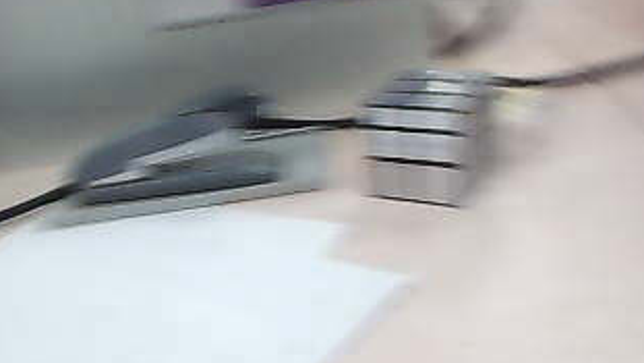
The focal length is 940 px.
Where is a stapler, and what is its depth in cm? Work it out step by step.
Pixel: (218, 152)
Endpoints: (74, 169), (318, 132)
Apparent size = sqrt((318 - 74)**2 + (169 - 132)**2) = 247 px
Actual size ~ 16.4 cm
Distance = focal length * actual size / apparent size = 940 * 16.4 / 247 = 62.4 cm
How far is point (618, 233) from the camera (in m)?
0.46
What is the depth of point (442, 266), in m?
0.46
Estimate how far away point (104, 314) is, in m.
0.48
